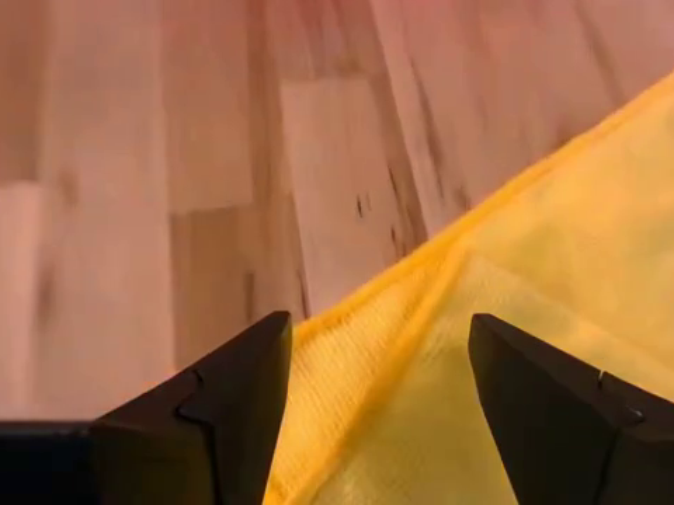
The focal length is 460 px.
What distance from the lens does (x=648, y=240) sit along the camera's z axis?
15.6 centimetres

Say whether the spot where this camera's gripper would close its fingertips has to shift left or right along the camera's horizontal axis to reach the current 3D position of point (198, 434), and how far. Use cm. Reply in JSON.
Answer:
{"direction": "left", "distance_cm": 2.9}

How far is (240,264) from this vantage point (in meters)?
0.15

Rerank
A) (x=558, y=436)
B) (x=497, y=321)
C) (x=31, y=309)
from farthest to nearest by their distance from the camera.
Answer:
(x=31, y=309) → (x=497, y=321) → (x=558, y=436)

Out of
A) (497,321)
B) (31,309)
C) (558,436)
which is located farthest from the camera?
(31,309)

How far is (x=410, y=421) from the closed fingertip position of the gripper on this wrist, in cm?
4.0

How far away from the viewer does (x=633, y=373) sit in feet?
0.47

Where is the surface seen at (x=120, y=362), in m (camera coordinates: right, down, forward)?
(-0.064, 0.033, 0.136)

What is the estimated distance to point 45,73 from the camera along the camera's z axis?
0.541ft

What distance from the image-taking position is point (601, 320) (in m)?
0.15

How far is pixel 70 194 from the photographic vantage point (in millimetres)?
151

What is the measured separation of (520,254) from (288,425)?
0.306 feet

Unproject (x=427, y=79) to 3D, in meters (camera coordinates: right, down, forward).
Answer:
(0.035, -0.067, 0.174)

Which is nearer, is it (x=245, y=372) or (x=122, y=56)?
(x=245, y=372)

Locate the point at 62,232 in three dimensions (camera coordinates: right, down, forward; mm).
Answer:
(-88, -7, 147)

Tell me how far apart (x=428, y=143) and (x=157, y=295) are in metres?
0.11

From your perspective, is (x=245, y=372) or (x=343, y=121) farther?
(x=343, y=121)

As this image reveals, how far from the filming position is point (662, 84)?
0.591 ft

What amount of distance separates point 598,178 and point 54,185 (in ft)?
0.62

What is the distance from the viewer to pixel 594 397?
65 mm

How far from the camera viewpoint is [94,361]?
13.5cm

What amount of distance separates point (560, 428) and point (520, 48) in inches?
6.37

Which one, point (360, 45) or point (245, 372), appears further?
point (360, 45)

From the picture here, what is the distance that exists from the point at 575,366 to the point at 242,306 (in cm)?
9.7

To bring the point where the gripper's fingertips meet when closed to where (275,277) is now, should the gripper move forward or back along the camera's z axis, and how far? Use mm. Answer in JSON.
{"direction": "forward", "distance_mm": 37}

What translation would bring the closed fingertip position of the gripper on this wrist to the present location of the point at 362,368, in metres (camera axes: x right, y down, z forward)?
(-0.005, 0.015, 0.028)

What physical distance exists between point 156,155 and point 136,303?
0.05 meters
